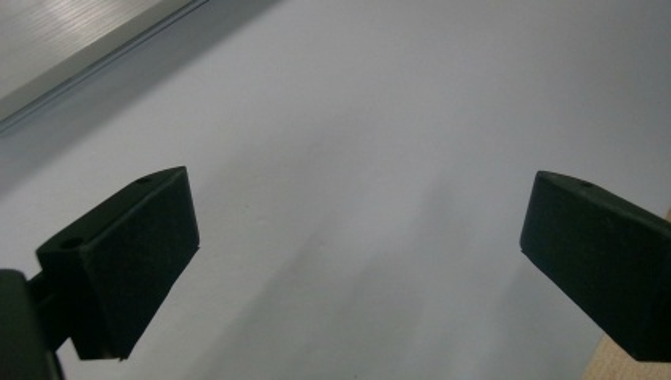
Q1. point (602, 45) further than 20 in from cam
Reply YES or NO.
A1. NO

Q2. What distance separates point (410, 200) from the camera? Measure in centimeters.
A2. 14.6 cm

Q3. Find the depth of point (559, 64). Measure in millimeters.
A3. 181 mm

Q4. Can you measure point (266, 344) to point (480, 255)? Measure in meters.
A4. 0.086 m

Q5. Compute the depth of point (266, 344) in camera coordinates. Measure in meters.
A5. 0.121 m

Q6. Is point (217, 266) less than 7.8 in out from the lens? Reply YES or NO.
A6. YES

